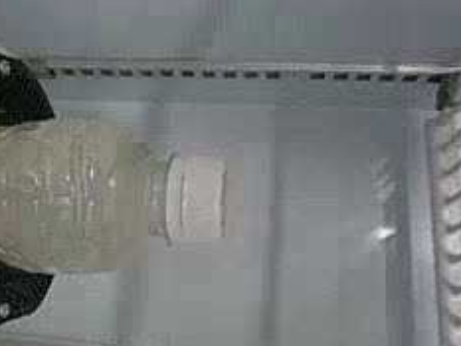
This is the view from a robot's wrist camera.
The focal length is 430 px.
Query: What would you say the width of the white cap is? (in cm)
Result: 1.8
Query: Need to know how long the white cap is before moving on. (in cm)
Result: 2.8
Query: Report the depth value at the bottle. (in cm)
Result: 13.3
